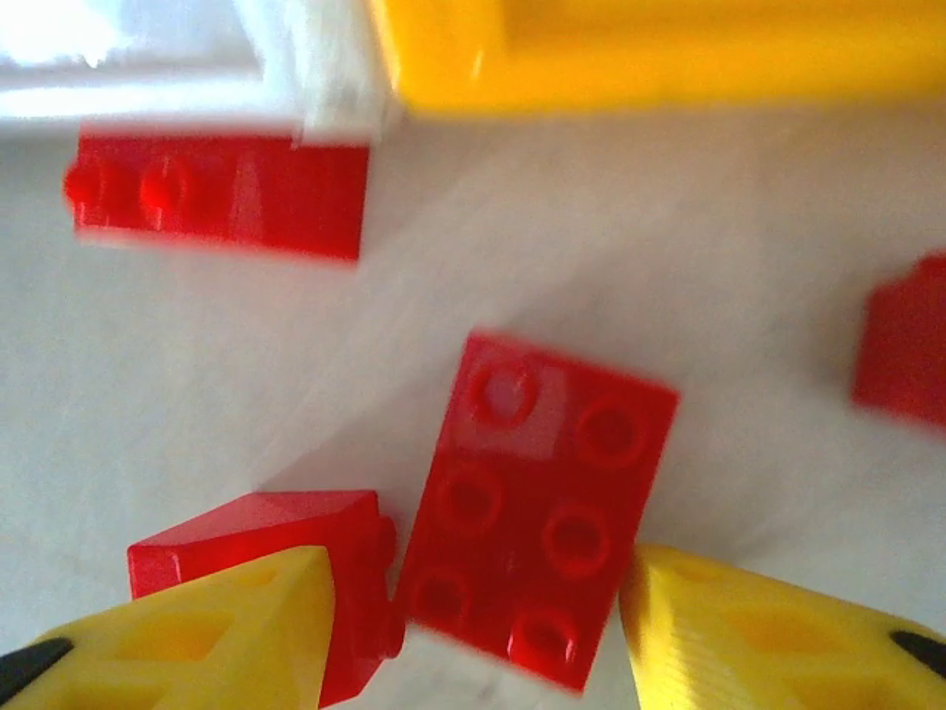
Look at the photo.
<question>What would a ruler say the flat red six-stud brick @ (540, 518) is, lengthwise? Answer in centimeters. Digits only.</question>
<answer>4.4</answer>
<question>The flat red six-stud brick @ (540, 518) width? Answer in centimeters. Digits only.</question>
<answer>3.0</answer>
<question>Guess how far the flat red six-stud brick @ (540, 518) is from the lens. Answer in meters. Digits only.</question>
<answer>0.083</answer>
